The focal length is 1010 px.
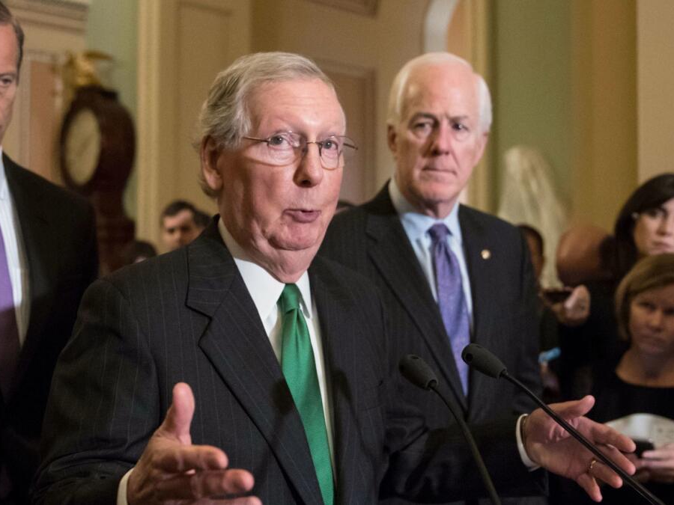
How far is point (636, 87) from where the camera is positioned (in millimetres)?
4128

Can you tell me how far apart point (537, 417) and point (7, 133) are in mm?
6830

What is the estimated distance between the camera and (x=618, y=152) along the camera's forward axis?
4178mm

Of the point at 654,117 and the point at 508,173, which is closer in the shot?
the point at 654,117

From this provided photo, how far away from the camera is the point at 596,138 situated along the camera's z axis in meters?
4.27

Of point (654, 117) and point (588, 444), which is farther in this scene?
point (654, 117)

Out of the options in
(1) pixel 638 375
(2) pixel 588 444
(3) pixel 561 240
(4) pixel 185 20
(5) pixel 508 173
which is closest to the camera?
(2) pixel 588 444

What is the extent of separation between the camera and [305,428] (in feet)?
5.49

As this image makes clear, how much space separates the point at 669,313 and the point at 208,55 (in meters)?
4.99

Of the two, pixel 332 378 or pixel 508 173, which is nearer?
pixel 332 378

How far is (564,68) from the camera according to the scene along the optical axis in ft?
17.9

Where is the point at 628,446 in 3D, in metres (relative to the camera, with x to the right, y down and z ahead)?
(0.45, 0.30, 1.57)

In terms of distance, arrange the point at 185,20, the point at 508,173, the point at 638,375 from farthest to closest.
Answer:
the point at 185,20, the point at 508,173, the point at 638,375

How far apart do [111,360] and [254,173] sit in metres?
0.39

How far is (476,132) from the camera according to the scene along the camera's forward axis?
2633 mm

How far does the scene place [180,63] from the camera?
727 centimetres

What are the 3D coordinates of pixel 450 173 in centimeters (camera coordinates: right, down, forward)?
(28, -20, 251)

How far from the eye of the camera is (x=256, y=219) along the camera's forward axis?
5.58 ft

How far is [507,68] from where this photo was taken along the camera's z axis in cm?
575

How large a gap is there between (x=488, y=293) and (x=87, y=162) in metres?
5.76

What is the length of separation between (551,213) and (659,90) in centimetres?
156

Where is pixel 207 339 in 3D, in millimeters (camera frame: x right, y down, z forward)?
(-209, 141, 1638)

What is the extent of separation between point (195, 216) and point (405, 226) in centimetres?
281
